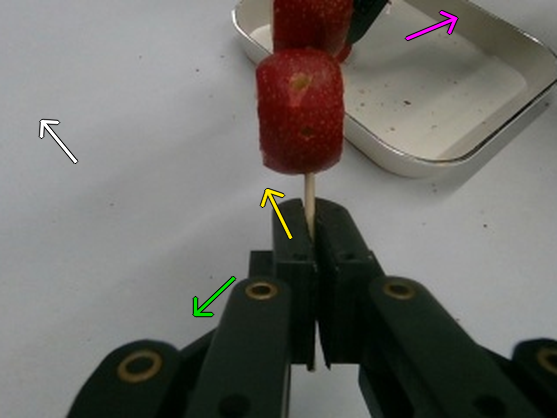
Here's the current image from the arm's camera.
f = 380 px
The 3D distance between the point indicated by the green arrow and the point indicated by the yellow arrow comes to 6.0 cm.
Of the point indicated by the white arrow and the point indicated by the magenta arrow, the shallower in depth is the point indicated by the white arrow.
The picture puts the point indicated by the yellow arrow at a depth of 16.3 cm.
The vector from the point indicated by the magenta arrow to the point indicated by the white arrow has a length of 25.5 cm.
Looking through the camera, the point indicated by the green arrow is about 13.0 cm away.
